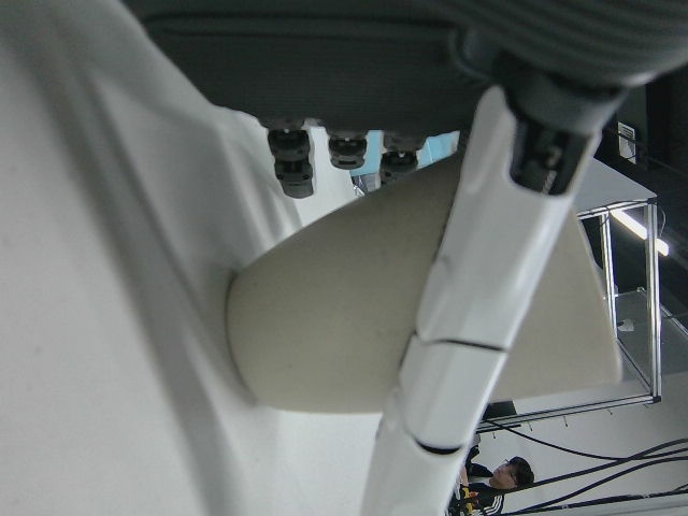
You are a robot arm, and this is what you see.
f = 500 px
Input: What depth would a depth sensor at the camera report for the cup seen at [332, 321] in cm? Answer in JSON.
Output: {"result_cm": 12.8}
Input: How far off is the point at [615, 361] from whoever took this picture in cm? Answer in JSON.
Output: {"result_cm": 13.6}
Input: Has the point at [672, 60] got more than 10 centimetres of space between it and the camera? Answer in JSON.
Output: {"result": false}
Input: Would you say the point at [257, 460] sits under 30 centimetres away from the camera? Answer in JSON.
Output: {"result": true}
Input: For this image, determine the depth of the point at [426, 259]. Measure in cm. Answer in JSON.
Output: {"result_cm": 12.1}
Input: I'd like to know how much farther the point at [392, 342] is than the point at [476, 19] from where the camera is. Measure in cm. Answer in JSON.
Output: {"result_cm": 4.5}
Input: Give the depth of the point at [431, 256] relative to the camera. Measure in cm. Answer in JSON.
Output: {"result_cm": 12.1}
